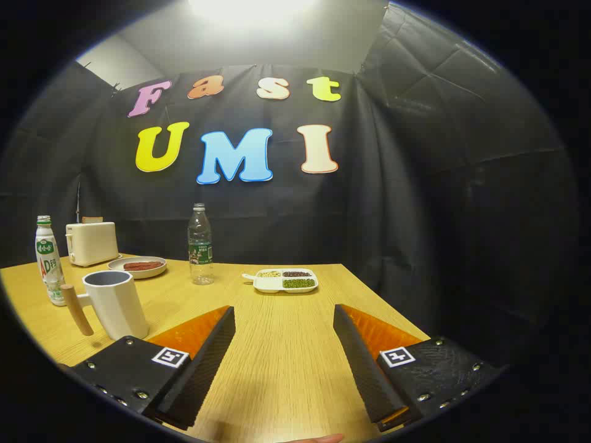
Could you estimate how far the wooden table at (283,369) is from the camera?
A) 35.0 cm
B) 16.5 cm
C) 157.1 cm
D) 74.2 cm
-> B
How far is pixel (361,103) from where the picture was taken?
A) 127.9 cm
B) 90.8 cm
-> B
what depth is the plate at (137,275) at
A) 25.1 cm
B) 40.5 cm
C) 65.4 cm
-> B
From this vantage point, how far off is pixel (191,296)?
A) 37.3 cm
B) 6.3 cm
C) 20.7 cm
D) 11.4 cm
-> A
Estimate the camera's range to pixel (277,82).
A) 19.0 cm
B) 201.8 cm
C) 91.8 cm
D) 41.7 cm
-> C
